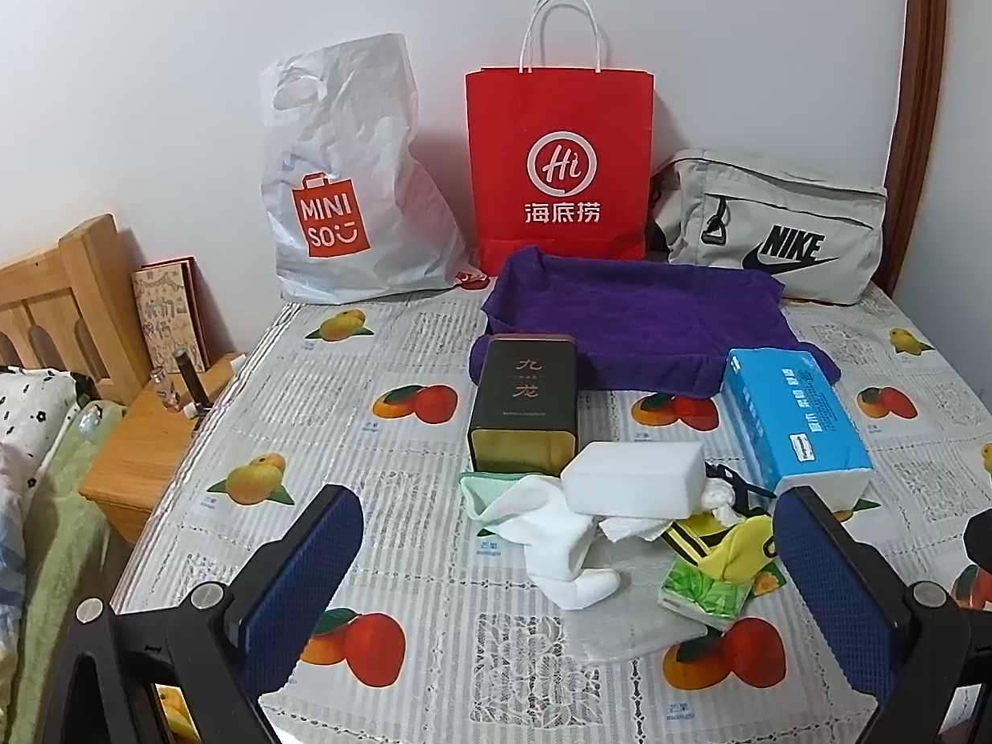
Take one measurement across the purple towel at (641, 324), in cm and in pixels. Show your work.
Actual span ≈ 34.6 cm
Edge pixels: (485, 313), (797, 336)
Apparent span = √((797 − 485)² + (336 − 313)²) = 313 px
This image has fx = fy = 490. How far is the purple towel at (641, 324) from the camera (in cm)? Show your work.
Distance = focal length × actual span ÷ apparent span = 490 × 34.6 ÷ 313 = 54.2 cm
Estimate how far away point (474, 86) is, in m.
0.517
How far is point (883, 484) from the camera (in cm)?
37.3
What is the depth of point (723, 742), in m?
0.211
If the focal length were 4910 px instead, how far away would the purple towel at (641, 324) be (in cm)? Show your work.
Distance = focal length × actual span ÷ apparent span = 4910 × 34.6 ÷ 313 = 542.8 cm
